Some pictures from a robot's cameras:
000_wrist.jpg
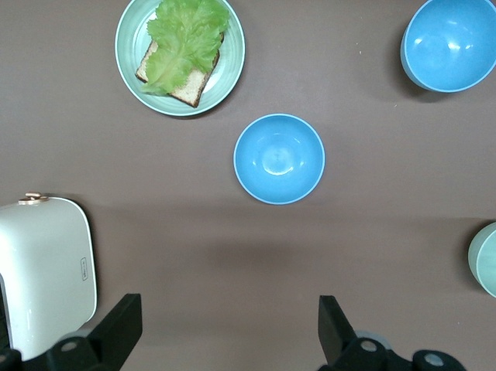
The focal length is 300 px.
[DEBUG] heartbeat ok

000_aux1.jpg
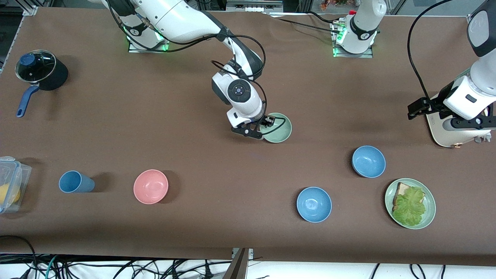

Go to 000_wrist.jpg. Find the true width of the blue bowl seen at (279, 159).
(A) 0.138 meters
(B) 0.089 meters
A
